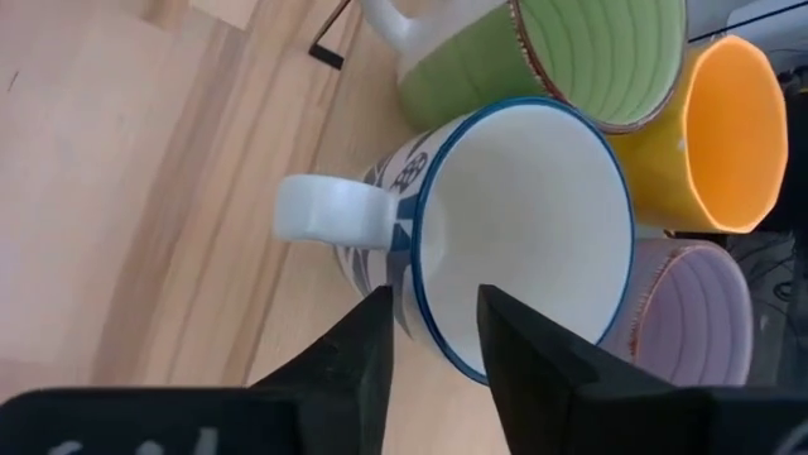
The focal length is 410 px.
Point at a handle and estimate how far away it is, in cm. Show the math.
Position in the image: (335, 210)
Edges: (332, 243), (339, 178)
Apparent size = √((339 − 332)² + (243 − 178)²) = 65 px
Real size ≈ 1.7 cm
Distance = focal length × real size / apparent size = 410 × 1.7 / 65 = 10.7 cm
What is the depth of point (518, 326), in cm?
8.0
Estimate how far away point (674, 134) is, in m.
0.172
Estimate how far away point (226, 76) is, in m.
0.312
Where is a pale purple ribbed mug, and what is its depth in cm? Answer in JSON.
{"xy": [688, 326], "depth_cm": 17.8}
